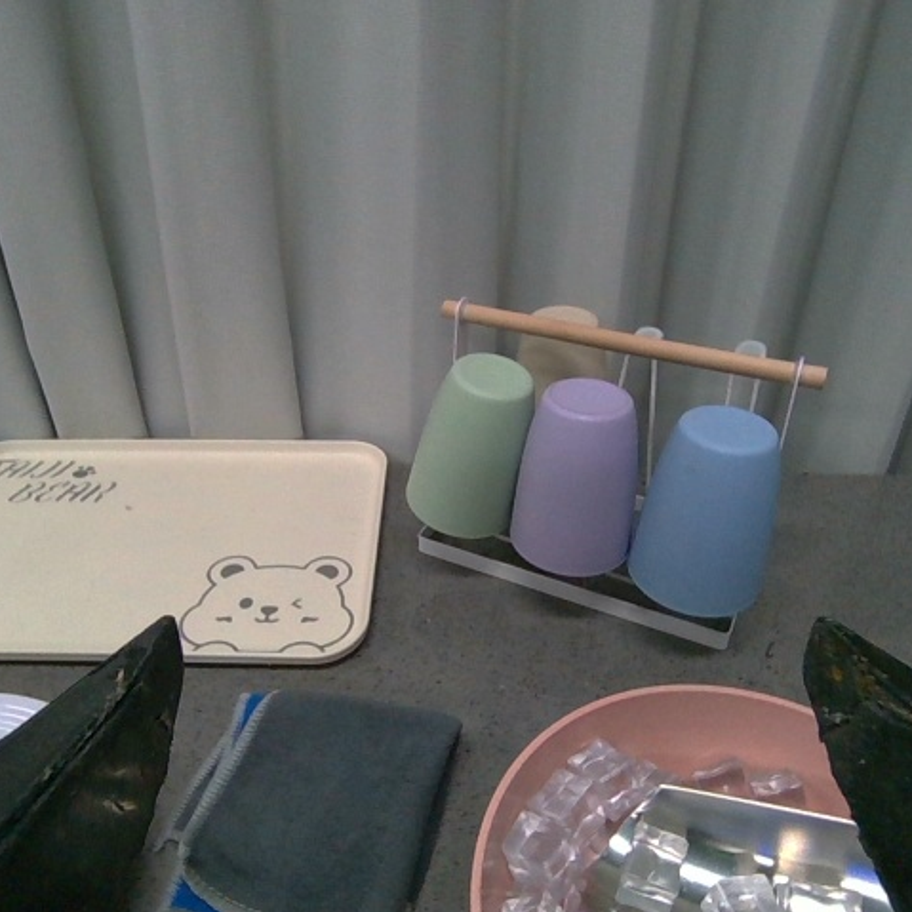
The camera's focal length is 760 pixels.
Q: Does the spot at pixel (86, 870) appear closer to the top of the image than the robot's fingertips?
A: No.
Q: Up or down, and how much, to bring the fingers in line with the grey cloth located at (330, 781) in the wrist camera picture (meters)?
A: Offset is 0.261 meters down.
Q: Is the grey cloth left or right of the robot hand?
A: left
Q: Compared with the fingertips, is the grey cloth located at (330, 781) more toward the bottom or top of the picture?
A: The grey cloth located at (330, 781) is nearer the bottom of the picture than the fingertips.
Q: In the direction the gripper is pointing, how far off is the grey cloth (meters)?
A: Looks like 0.176 meters.
